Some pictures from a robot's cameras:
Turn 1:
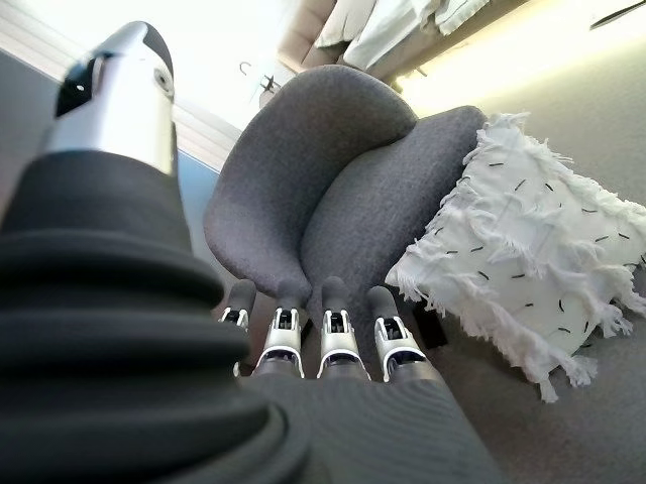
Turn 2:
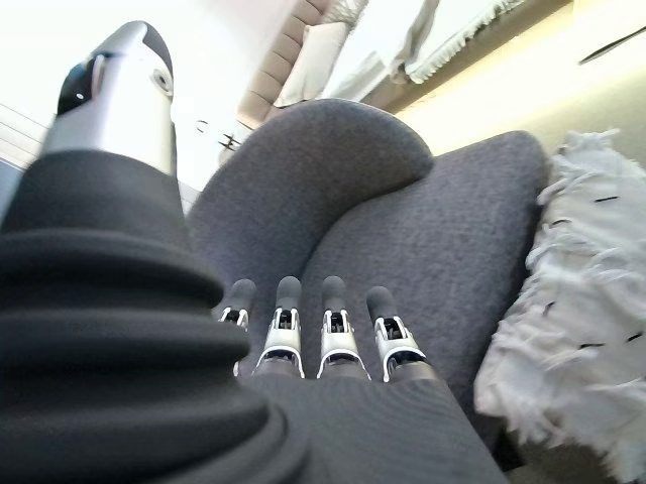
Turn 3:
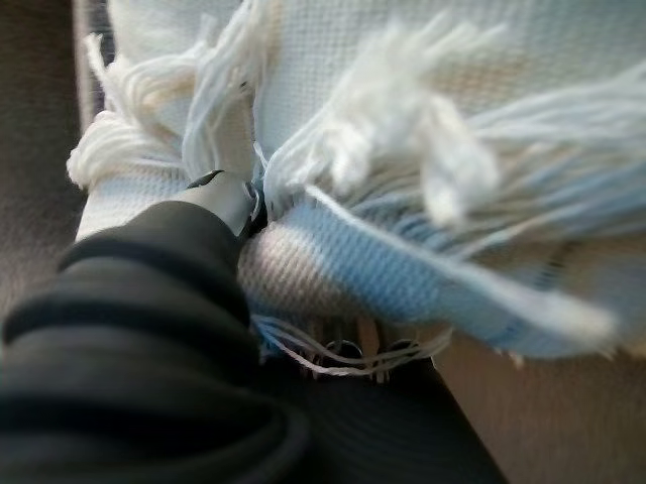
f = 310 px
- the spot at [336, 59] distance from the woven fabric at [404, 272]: 5.6 cm
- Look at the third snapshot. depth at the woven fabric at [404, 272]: 7.5 cm
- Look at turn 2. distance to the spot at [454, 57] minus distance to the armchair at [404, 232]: 59.4 cm
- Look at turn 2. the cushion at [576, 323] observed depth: 37.2 cm
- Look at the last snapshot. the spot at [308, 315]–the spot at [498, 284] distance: 4.8 cm
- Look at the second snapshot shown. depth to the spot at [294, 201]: 94.7 cm
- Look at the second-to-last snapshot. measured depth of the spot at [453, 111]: 142.1 cm
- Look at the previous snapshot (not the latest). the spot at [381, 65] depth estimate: 161.1 cm
